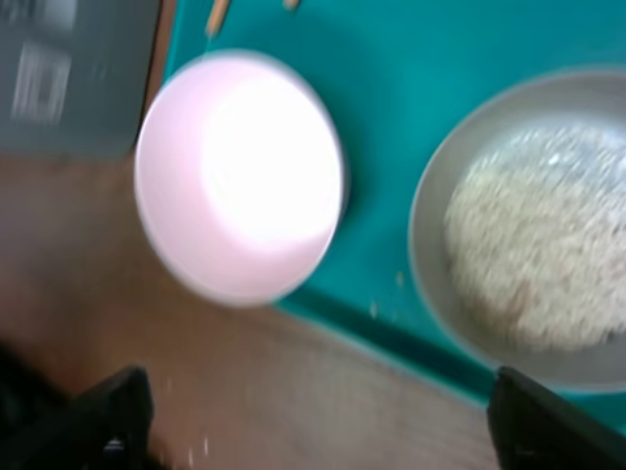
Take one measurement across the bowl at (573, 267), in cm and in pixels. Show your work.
Actual size ≈ 12.0 cm
Edges: (573, 72), (573, 389)
Size in the image = 389 - 72 = 317 px
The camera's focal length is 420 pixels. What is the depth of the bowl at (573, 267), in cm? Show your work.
Depth = focal length · actual size / size in the image = 420 · 12.0 / 317 = 15.9 cm
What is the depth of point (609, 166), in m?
0.18
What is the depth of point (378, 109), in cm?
22.2
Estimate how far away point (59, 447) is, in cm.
6.3
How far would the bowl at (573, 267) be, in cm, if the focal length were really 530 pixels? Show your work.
Depth = focal length · actual size / size in the image = 530 · 12.0 / 317 = 20.1 cm
